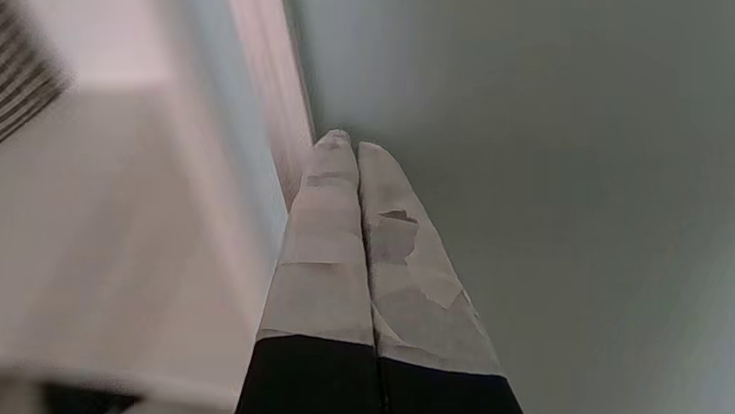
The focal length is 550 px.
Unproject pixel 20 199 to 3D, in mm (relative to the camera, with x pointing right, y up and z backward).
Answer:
(-454, 9, -667)

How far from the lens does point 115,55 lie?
0.786m

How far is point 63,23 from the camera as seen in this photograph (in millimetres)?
756

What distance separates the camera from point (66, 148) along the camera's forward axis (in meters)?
0.746

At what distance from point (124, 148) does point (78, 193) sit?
9.8 cm

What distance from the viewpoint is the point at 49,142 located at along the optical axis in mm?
760

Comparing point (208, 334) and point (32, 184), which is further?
point (32, 184)

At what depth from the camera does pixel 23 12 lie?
2.457ft

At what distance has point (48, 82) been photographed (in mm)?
803

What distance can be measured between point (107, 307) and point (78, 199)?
196 mm

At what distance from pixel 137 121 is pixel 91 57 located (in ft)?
0.426

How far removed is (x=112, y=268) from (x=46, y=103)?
0.400 m

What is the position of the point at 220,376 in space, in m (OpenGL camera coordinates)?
(-0.131, -0.150, -0.479)

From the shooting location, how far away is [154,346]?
0.503 meters

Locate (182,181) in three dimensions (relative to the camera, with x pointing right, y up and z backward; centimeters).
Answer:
(-23.7, 3.3, -67.8)

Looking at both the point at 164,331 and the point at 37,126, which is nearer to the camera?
the point at 164,331

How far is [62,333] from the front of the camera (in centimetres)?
51.7

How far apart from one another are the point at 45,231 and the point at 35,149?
199mm

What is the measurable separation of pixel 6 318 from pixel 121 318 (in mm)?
129

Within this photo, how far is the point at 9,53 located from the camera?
0.731m
